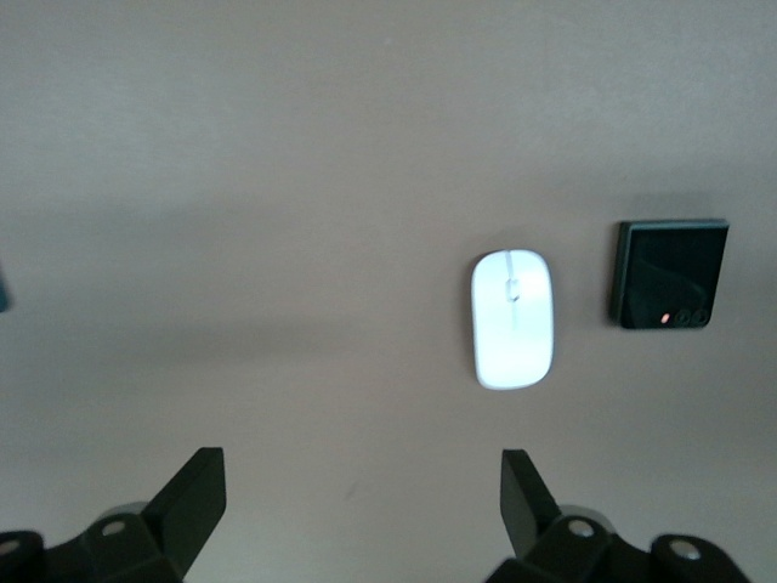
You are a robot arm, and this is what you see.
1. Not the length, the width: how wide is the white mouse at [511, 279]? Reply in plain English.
roughly 5.8 centimeters
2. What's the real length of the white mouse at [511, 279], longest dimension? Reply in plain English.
10.8 centimeters, roughly.
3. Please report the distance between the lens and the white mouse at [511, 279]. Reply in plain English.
Its depth is about 34.0 centimeters.
